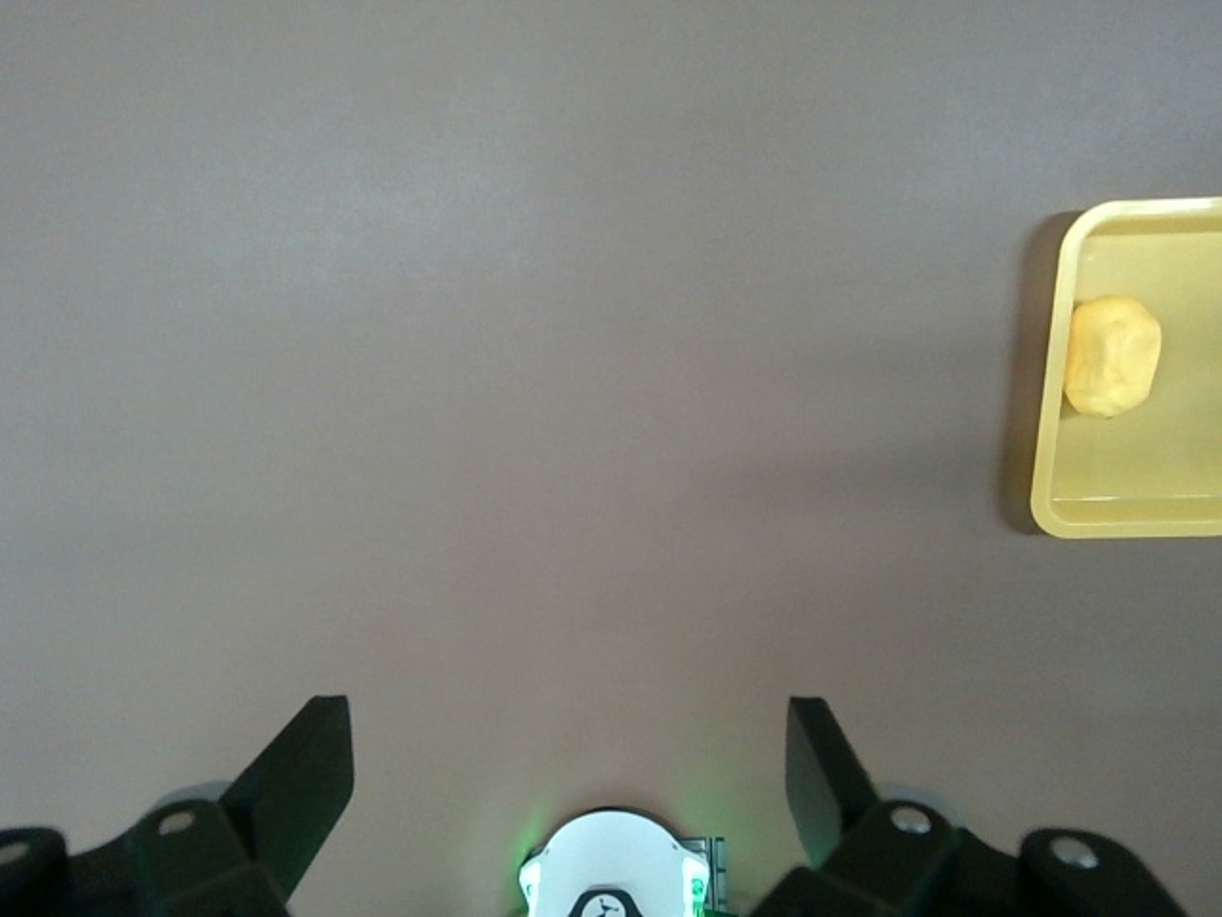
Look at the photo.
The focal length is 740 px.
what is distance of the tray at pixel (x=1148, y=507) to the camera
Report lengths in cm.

61.4 cm

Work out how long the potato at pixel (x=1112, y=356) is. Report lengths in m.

0.090 m

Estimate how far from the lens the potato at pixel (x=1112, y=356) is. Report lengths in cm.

54.8 cm

